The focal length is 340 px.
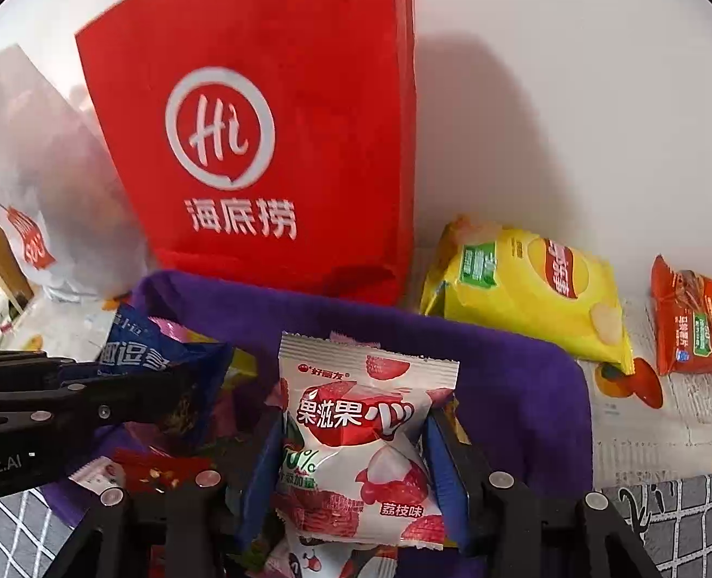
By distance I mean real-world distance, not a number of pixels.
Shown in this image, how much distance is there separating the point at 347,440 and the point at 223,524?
0.141 feet

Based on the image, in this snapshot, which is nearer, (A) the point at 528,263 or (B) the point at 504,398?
(B) the point at 504,398

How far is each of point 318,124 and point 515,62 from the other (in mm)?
191

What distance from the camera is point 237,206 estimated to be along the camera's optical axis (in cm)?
21.5

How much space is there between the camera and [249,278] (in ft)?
0.844

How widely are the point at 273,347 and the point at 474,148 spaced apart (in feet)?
0.790

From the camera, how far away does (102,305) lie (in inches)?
11.68

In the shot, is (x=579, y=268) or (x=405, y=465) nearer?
(x=405, y=465)

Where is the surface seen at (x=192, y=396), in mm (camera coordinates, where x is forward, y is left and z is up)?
(132, 74, -46)

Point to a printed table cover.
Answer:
(664, 426)

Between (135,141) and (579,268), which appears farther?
(579,268)

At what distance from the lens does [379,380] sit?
11.1 centimetres

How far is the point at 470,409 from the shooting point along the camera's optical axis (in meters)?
0.194

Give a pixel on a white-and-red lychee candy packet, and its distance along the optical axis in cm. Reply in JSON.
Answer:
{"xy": [365, 438], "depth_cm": 8.9}

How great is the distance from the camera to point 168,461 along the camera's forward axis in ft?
0.405

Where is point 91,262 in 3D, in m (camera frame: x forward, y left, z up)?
(0.258, 0.262, 0.036)

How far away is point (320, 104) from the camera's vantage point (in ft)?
0.504

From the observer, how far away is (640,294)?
28.2cm

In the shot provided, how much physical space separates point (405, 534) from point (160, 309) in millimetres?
254
